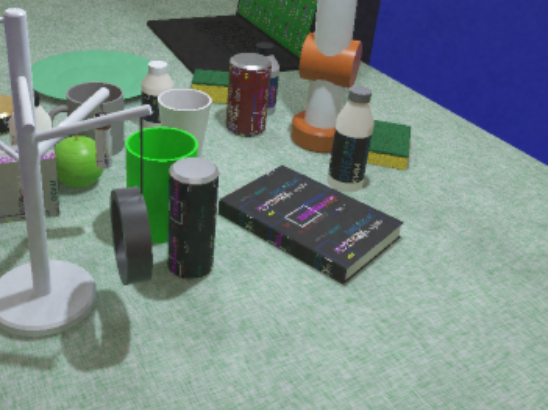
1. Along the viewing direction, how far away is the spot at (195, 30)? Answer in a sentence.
The depth of the spot at (195, 30) is 1434 mm.
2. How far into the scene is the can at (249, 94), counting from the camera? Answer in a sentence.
Relative to the camera, the can at (249, 94) sits at a depth of 1001 mm.
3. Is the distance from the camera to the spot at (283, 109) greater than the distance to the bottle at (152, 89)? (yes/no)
Yes
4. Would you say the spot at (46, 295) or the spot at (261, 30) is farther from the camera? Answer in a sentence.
Of the spot at (46, 295) and the spot at (261, 30), the more distant from the viewpoint is the spot at (261, 30).
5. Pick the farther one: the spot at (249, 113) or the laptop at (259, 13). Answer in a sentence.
Between the laptop at (259, 13) and the spot at (249, 113), the one that lies farther from the camera is the laptop at (259, 13).
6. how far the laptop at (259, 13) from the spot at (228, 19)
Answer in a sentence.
The vector from the laptop at (259, 13) to the spot at (228, 19) has a length of 101 mm.
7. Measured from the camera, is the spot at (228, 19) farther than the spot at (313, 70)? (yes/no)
Yes
